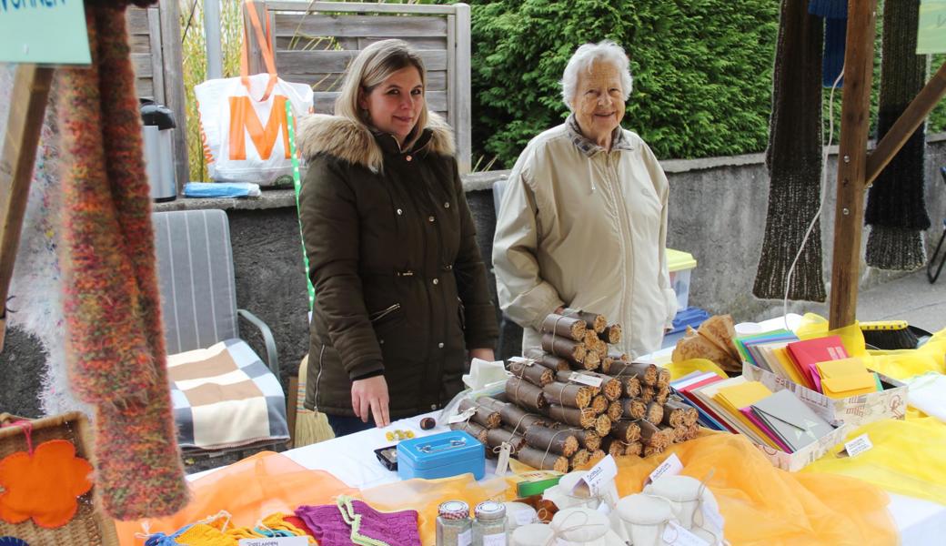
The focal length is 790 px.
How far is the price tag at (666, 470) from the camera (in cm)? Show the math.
Edge pixels: (644, 485), (677, 455)
Actual size ≈ 9.9 cm
Size in pixels = √((677 - 644)² + (485 - 455)²) = 45 px
Depth = focal length × actual size / size in pixels = 790 × 9.9 / 45 = 173.8 cm
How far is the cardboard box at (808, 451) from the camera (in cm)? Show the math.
Edge pixels: (757, 448), (851, 429)
Actual size ≈ 23.7 cm
Size in pixels = √((851 - 757)² + (448 - 429)²) = 96 px
Depth = focal length × actual size / size in pixels = 790 × 23.7 / 96 = 195.0 cm
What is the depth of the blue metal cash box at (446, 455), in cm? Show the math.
Edge pixels: (396, 455), (485, 455)
Actual size ≈ 20.9 cm
Size in pixels = 485 - 396 = 89 px
Depth = focal length × actual size / size in pixels = 790 × 20.9 / 89 = 185.5 cm
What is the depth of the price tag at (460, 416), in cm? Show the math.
Edge pixels: (446, 423), (476, 410)
Actual size ≈ 8.9 cm
Size in pixels = √((476 - 446)² + (423 - 410)²) = 33 px
Depth = focal length × actual size / size in pixels = 790 × 8.9 / 33 = 213.1 cm
